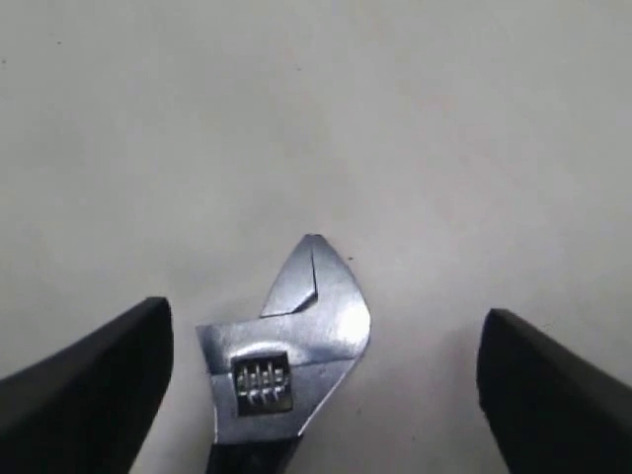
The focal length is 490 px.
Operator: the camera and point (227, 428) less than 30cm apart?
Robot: yes
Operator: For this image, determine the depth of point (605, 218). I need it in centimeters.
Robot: roughly 15.6cm
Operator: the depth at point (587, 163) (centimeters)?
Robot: roughly 16.2cm
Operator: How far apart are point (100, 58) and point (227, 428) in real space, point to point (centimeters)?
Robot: roughly 13.9cm
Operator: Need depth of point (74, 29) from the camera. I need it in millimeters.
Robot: roughly 189mm
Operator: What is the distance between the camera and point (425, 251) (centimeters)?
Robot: roughly 15.6cm
